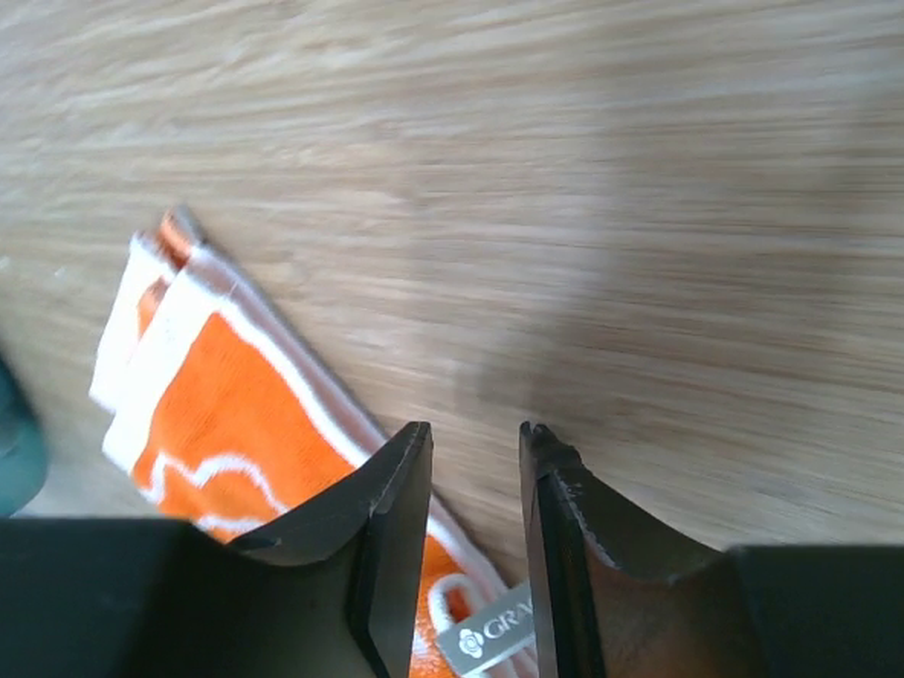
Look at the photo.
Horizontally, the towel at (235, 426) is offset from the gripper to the left.
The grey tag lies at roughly 16 cm from the camera.
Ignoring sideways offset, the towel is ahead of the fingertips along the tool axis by 4 cm.
